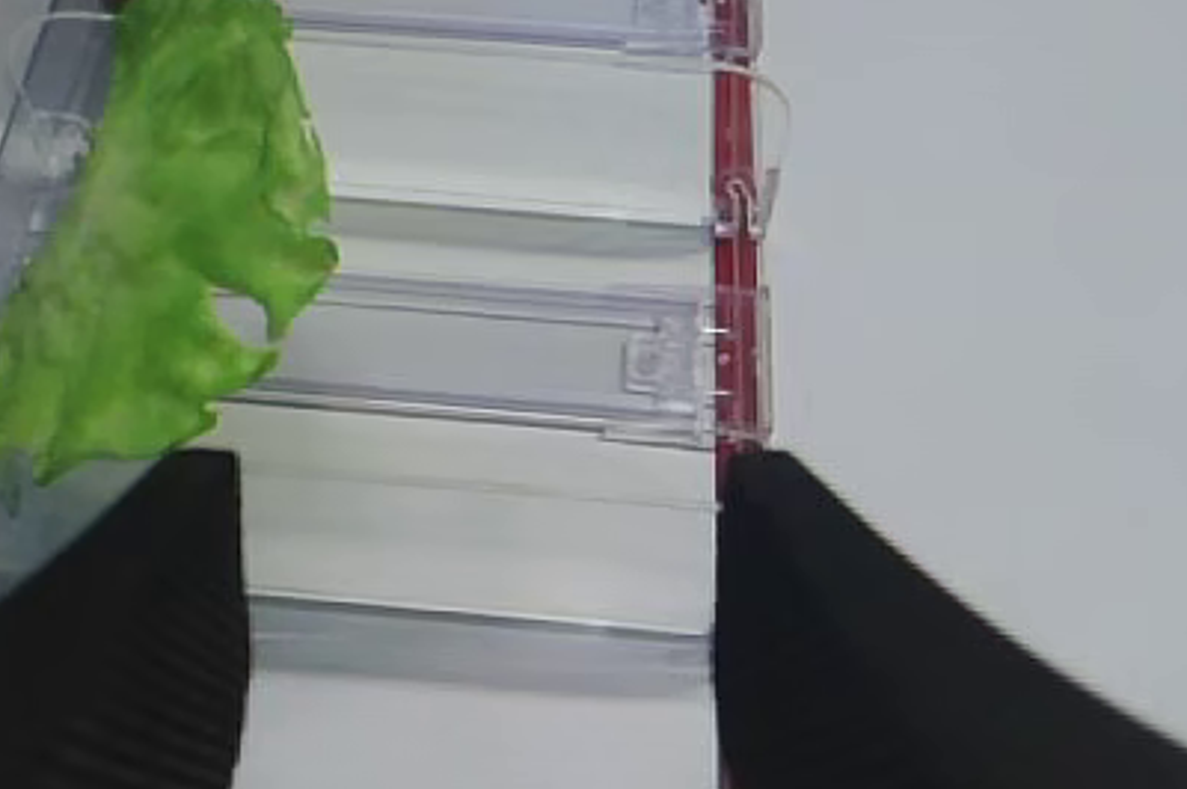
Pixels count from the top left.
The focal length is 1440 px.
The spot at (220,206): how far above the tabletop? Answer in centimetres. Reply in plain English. It's 7.5 cm up.
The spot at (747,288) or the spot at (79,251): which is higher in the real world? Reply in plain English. The spot at (79,251) is higher.
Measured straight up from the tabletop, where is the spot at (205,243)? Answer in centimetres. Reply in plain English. Its height is 7.2 cm.
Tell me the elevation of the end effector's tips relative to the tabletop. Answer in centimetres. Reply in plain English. The drop is 17.2 cm.
